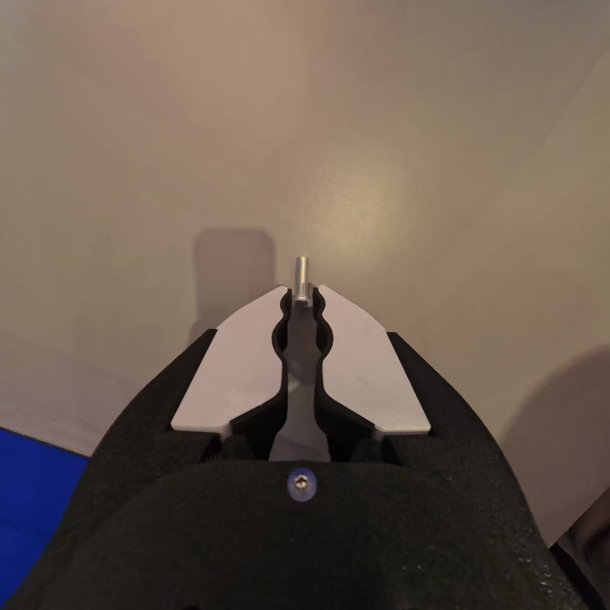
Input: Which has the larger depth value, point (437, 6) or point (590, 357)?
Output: Point (590, 357) is deeper.
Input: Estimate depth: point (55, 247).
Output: Its depth is about 15.7 cm.
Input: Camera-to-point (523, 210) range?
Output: The depth is 15.6 cm.
